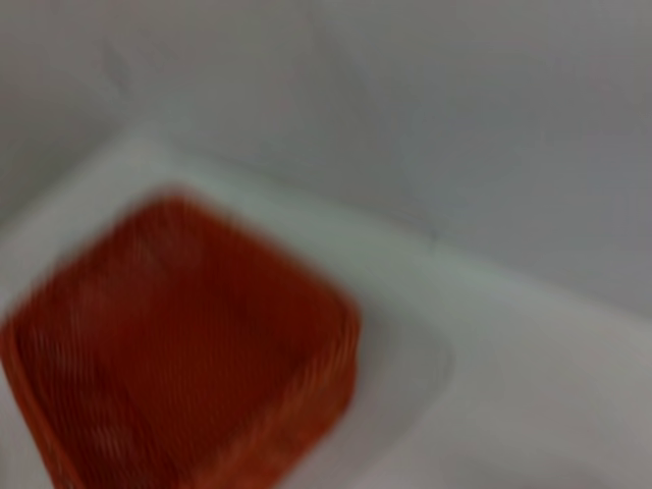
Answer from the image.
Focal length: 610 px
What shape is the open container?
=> It is roughly rectangular with rounded corners.
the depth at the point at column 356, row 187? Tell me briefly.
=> Roughly 62.2 cm from the viewpoint.
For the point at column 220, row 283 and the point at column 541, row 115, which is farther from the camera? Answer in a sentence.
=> The point at column 220, row 283 is farther.
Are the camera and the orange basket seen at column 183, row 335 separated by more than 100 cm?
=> No.
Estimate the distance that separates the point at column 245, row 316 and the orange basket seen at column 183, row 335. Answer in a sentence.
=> It's about 7.1 cm.
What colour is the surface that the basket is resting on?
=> White or pale grey
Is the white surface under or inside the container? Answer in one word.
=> Under
